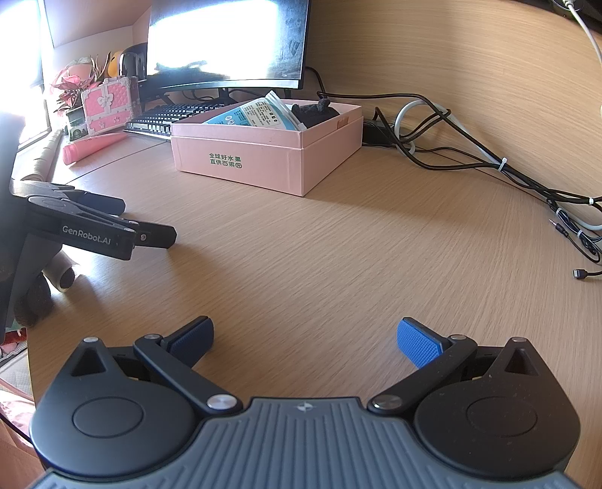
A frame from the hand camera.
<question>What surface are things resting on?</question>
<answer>A wood-grain desk</answer>
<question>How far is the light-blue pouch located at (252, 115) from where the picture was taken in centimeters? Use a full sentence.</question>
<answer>From where the picture was taken, the light-blue pouch located at (252, 115) is about 30.0 cm away.</answer>
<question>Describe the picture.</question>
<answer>A gripper reaches over a wood-grain desk with a monitor, a keyboard, an open pink box holding a packet, and a bundle of cables along the back.</answer>
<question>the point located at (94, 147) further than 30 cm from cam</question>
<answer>yep</answer>
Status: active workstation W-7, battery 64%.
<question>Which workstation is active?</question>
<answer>The active workstation is W-7.</answer>
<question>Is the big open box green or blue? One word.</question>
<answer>Pink</answer>
